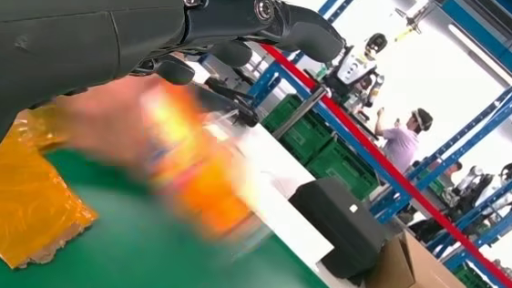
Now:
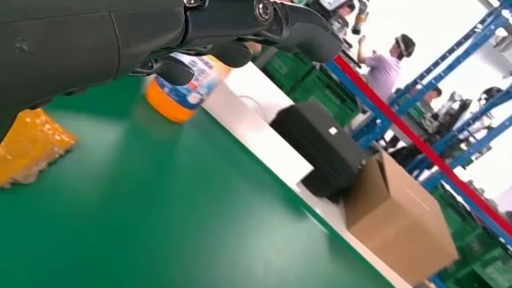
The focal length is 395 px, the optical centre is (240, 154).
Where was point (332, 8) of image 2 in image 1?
[350, 82]
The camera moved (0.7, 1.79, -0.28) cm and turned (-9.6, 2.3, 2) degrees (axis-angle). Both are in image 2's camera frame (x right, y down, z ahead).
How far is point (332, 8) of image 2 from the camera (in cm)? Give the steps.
Same point in image 1: (350, 82)
Lens distortion: small
Without the rotation = (350, 82) rotated by (9.6, -2.3, -2) degrees = (334, 8)
Disparity in x = 334 - 332 = 2 px, too small to triangulate
Depth ≈ 391.5 cm
